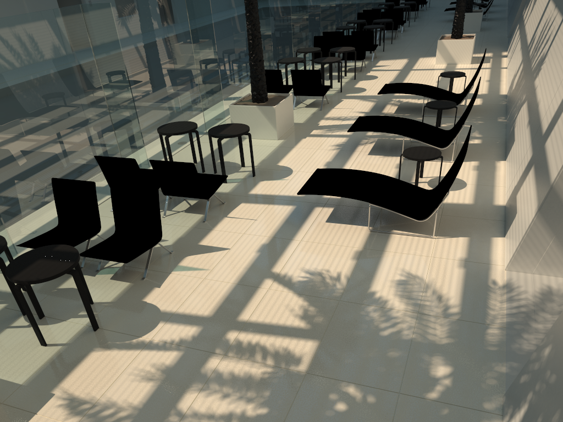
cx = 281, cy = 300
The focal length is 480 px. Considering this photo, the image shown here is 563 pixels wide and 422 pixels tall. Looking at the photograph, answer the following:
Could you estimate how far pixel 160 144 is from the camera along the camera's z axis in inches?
348

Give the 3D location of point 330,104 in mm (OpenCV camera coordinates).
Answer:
(1170, -4716, 11526)

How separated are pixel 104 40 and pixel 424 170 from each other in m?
5.22

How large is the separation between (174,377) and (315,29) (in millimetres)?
14952

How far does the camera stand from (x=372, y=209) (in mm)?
6822

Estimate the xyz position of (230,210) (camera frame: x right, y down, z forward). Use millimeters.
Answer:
(-754, -1327, 7108)

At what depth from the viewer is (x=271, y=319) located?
494cm

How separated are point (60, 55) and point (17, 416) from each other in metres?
4.97

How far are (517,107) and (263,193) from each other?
5115 millimetres

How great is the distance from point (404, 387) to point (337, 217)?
3254 mm

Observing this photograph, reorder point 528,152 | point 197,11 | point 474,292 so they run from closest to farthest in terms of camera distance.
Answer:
point 474,292, point 528,152, point 197,11

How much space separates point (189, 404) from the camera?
4.08 m

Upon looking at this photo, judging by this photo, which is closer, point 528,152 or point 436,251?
point 436,251

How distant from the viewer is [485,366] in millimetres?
4201

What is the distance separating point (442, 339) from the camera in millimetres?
4519

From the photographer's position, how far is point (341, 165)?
8.26 m

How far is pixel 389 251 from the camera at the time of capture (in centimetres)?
587

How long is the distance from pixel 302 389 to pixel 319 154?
19.1ft

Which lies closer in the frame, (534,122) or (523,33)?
(534,122)

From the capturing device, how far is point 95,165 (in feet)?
24.3

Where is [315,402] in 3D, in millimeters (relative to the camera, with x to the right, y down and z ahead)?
(287, 856, 4005)

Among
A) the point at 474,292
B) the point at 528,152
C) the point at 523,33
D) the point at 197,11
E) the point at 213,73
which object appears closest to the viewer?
the point at 474,292

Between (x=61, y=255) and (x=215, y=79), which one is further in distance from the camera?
(x=215, y=79)
